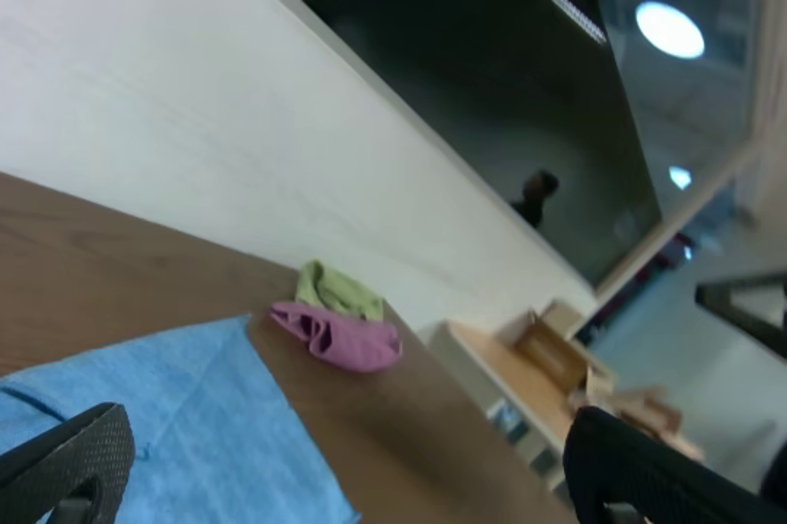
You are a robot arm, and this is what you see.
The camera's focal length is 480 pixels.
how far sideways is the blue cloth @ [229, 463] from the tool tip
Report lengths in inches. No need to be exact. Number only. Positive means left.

4

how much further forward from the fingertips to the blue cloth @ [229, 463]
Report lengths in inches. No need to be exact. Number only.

9

